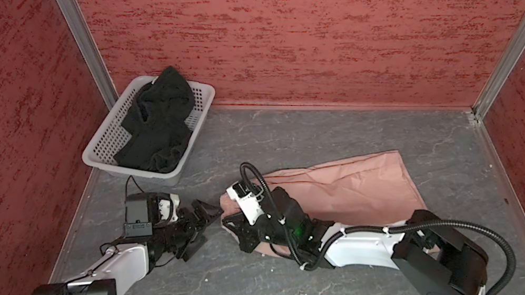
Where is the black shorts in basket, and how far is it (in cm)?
(164, 105), 110.8 cm
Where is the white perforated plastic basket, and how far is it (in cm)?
(202, 94), 116.3 cm
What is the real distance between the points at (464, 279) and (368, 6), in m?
0.718
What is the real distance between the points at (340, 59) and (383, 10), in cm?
18.5
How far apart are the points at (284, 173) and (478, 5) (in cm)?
67.3
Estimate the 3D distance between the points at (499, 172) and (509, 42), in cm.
37.7
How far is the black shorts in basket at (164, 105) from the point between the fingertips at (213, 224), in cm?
40.5
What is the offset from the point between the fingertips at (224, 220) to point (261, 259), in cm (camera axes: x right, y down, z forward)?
8.3, 10.3, 4.6
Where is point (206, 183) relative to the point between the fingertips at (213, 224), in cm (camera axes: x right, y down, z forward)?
-4.5, -8.3, 13.7
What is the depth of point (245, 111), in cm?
123.3
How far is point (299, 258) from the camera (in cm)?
70.0
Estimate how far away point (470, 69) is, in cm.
115.4
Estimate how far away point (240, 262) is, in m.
0.912
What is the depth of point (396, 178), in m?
1.055
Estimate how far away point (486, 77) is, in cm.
118.1
